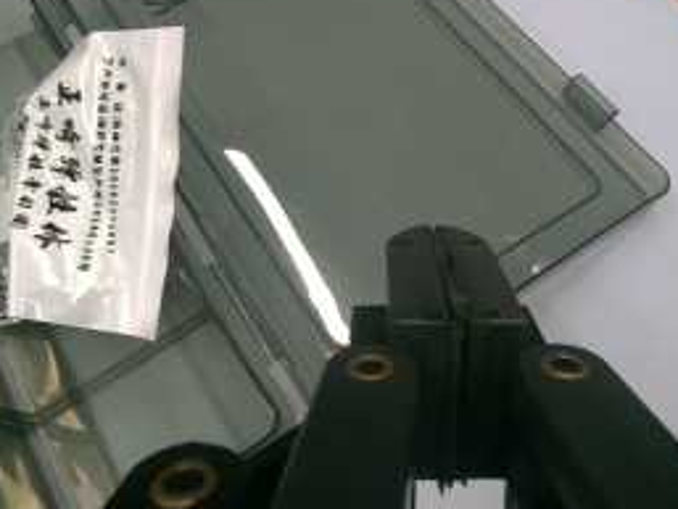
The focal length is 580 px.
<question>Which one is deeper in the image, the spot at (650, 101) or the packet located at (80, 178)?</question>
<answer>spot at (650, 101)</answer>
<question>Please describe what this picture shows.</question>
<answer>The picture shows a robotic gripper above an open, translucent plastic case, with a small printed packet resting on the case and a pale surface beneath it.</answer>
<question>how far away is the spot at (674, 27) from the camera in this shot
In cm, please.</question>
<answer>21.3</answer>
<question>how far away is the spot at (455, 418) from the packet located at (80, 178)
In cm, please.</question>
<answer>11.9</answer>
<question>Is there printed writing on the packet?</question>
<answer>Yes, there is.</answer>
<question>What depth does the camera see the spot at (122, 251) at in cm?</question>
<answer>14.9</answer>
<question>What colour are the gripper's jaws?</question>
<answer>The gripper's jaws are black.</answer>
